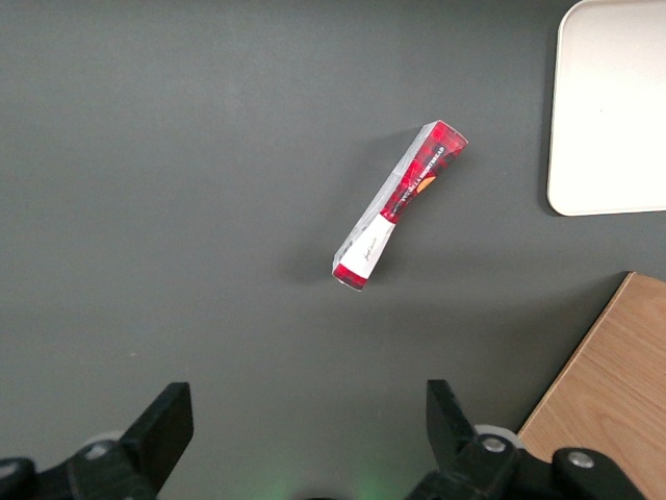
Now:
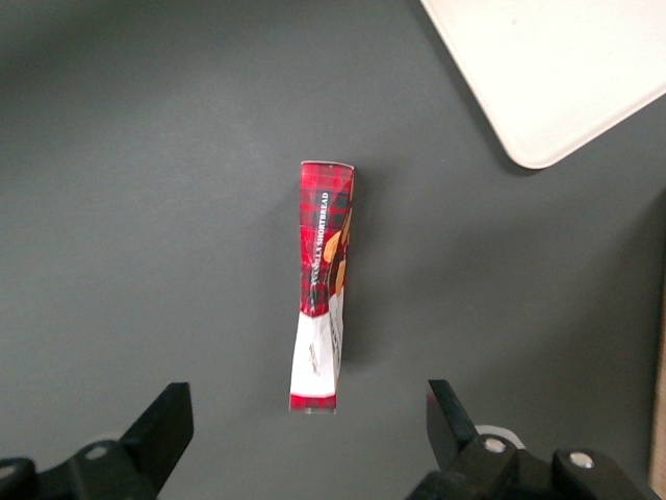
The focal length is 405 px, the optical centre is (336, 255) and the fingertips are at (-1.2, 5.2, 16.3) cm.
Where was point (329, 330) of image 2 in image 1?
[388, 236]
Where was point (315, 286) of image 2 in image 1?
[402, 202]
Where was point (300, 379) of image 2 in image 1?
[352, 256]
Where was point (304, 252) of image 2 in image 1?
[407, 177]
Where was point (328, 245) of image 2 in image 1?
[424, 181]
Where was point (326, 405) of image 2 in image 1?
[356, 283]
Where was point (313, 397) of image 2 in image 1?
[353, 273]
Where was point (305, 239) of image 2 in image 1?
[413, 169]
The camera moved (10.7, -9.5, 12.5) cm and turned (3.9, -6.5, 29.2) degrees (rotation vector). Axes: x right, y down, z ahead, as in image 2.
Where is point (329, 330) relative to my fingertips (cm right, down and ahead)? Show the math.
Same point in image 1: (388, 236)
Lens distortion: small
Corrected for the turn = (388, 236) rotated by (-3.9, 6.5, -29.2) degrees = (424, 227)
Parallax in y = 227 - 330 = -103 px
Pixels from centre = 227 - 255 = -28 px
Depth = (focal length * move down - pixels from centre * move ahead) / parallax = (405 * (-9.5) - (-28) * 12.5) / (-103) = (-3847.5 - (-350)) / (-103) = -3497.5 / (-103) = 34.0 cm
Right of the camera = (x - centre x) * depth / focal length = (329 - 336) * 34.0 / 405 = -0.6 cm
Down from the camera = (y - centre y) * depth / focal length = (330 - 255) * 34.0 / 405 = 6.3 cm
Offset = (right, down, depth) - fingertips = (-0.6, 6.3, 34.0) - (-1.2, 5.2, 16.3) = (0.6, 1.1, 17.7) cm
Between the fingers? no
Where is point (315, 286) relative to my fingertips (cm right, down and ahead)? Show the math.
Same point in image 1: (402, 202)
Lens distortion: small
Corrected for the turn = (402, 202) rotated by (-3.9, 6.5, -29.2) degrees = (419, 191)
Parallax in x = 419 - 315 = 104 px
Pixels from centre = 419 - 336 = 83 px
Depth = (focal length * move right - pixels from centre * move ahead) / parallax = (405 * 10.7 - 83 * 12.5) / 104 = (4333.5 - 1037.5) / 104 = 3296 / 104 = 31.7 cm
Right of the camera = (x - centre x) * depth / focal length = (315 - 336) * 31.7 / 405 = -1.6 cm
Down from the camera = (y - centre y) * depth / focal length = (286 - 255) * 31.7 / 405 = 2.4 cm
Offset = (right, down, depth) - fingertips = (-1.6, 2.4, 31.7) - (-1.2, 5.2, 16.3) = (-0.4, -2.8, 15.4) cm
Between the fingers? no
